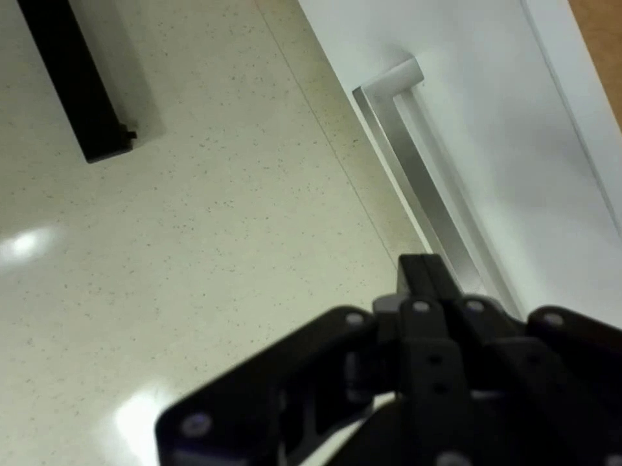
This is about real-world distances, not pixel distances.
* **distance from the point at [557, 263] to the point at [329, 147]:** 0.827 m
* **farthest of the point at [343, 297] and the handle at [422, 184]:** The point at [343, 297]
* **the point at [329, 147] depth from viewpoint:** 1.016 m
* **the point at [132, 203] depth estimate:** 0.915 m
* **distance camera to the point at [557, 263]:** 0.217 m
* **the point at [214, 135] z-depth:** 0.951 m
